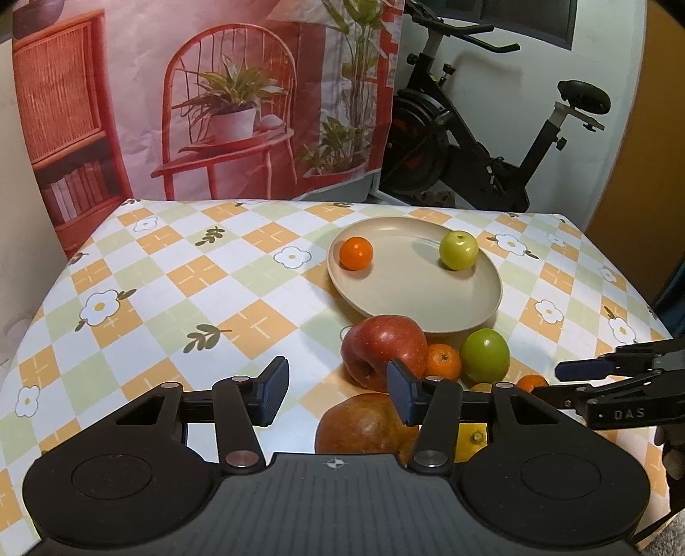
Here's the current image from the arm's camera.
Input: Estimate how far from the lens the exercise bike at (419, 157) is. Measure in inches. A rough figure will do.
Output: It's about 51 inches away.
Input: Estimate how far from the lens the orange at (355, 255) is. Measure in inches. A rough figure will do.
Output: It's about 13 inches away.
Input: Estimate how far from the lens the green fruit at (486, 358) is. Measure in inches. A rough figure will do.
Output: It's about 9 inches away.
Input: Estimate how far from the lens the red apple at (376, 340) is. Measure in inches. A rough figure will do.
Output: It's about 9 inches away.
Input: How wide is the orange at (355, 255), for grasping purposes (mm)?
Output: Close to 37 millimeters.
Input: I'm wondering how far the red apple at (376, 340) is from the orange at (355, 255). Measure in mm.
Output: Just about 138 millimeters.
